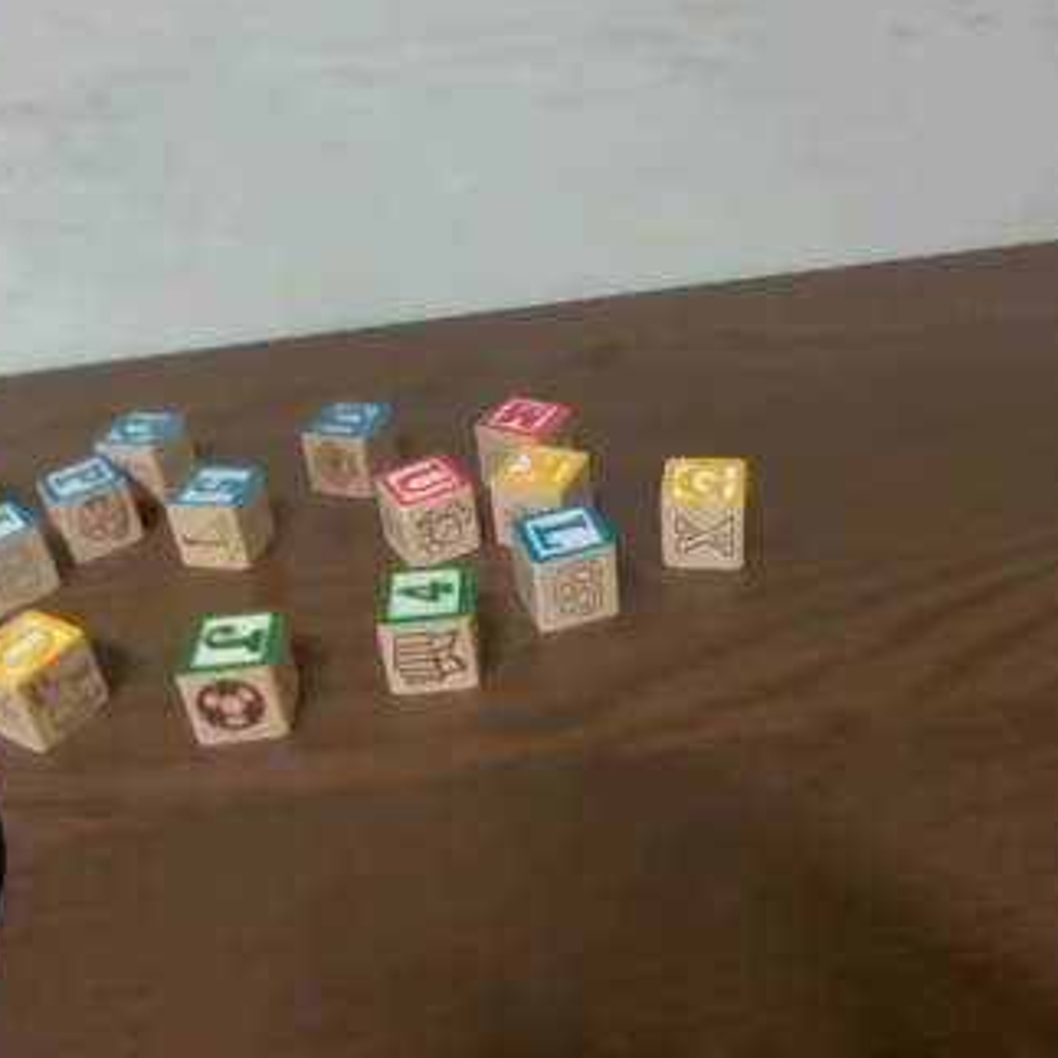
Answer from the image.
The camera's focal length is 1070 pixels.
Query: Find the true width of the yellow-faced cube at pixel column 702, row 479. Give it in cm. Roughly is fine.
Result: 3 cm
Query: Wider than 6.4 cm? I mean the green-faced cube at pixel column 424, row 601.
Result: no
Query: Distance, the green-faced cube at pixel column 424, row 601 to the yellow-faced cube at pixel column 702, row 479, in cm? Roughly is fine.
Result: 12 cm
Query: I want to know how far the yellow-faced cube at pixel column 702, row 479 is from the camera. Give it in cm. Roughly is fine.
Result: 40 cm
